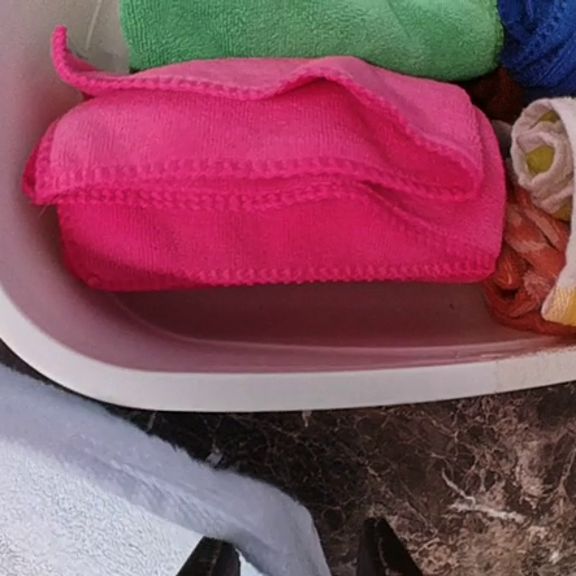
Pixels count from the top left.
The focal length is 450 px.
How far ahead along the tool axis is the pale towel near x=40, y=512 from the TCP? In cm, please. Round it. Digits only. 3
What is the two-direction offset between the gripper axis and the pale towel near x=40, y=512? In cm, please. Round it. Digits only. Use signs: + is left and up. (10, -4)
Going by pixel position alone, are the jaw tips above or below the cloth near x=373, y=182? below
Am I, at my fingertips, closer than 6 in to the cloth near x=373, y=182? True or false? true
